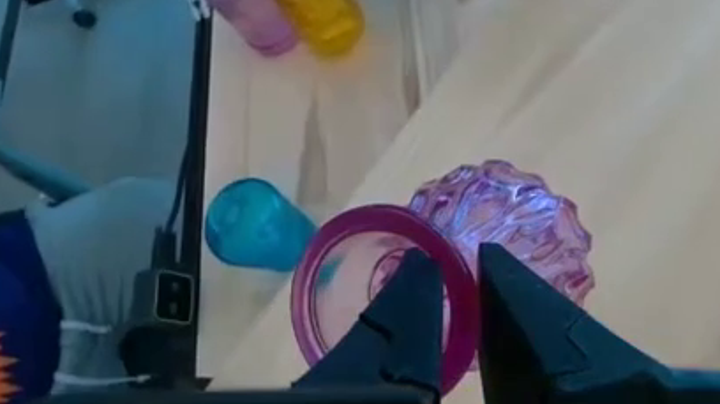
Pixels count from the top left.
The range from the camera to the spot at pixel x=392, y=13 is 0.550 m.
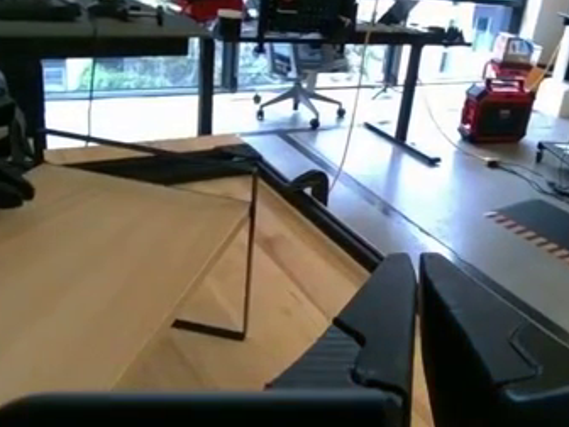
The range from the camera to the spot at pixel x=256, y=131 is 3.611 m.
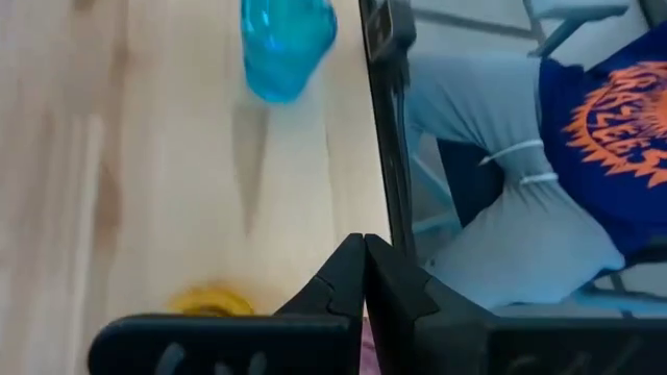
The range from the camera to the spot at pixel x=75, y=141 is 0.243 m.
